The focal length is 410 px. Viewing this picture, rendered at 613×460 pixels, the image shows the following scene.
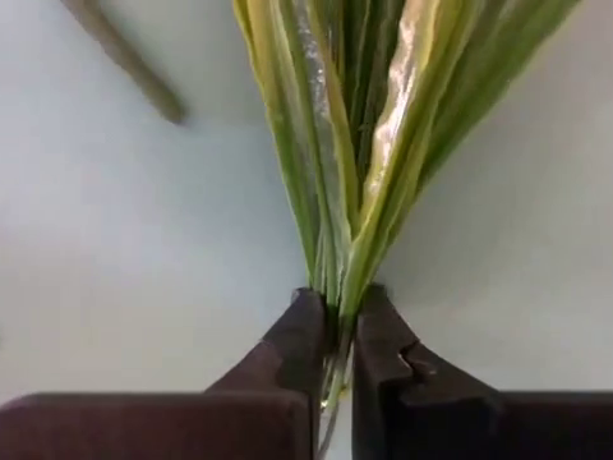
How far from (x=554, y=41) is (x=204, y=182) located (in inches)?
3.20

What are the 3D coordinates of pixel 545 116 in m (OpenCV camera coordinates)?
(0.052, -0.025, 0.092)

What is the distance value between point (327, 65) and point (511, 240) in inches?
2.54

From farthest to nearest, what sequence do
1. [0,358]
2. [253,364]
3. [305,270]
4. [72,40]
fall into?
[0,358] → [305,270] → [72,40] → [253,364]

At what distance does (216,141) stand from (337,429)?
0.338 feet

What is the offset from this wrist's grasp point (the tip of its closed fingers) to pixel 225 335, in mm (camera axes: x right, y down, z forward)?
(-30, 12, 16)

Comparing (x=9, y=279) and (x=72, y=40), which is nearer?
(x=72, y=40)

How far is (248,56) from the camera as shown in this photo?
8.7 cm

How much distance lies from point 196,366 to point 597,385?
0.409ft

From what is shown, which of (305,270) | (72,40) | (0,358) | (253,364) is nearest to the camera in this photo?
(253,364)

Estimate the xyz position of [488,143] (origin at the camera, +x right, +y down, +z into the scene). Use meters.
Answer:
(0.041, -0.019, 0.095)

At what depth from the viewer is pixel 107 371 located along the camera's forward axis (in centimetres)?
13.5

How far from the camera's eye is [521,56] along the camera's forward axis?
0.08 m

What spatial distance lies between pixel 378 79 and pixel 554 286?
2.95 inches

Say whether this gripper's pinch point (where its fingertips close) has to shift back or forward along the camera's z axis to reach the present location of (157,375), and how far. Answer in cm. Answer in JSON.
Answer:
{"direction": "forward", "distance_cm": 2.6}

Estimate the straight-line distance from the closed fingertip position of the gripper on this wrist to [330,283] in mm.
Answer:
9

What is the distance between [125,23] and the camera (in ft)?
0.28

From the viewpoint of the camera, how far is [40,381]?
140 mm

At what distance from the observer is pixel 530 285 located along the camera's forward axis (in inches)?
4.46

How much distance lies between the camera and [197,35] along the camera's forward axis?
8.6 cm

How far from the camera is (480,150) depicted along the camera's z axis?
9.6cm

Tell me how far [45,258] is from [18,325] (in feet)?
0.10

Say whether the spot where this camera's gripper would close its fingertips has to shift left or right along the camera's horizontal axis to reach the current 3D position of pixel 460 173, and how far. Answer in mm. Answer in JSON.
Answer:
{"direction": "right", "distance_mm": 31}

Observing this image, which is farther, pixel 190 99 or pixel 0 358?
pixel 0 358

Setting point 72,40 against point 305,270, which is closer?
point 72,40

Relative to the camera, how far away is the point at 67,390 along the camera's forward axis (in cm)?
14.2

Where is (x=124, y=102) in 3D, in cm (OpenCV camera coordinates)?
(-4.2, -2.9, 9.3)
